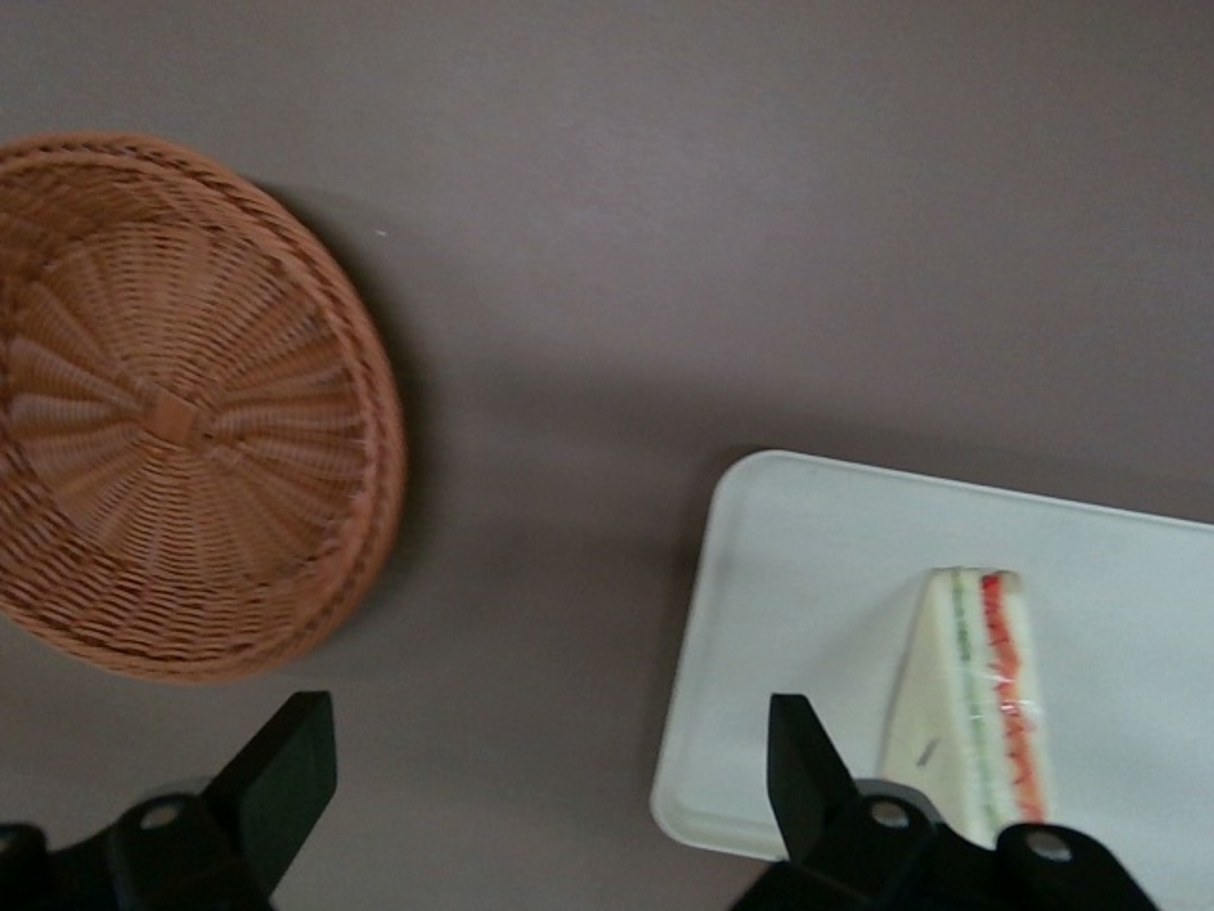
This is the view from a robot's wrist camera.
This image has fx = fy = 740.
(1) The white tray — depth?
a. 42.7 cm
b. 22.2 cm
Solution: a
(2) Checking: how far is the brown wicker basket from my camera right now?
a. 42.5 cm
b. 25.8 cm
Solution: a
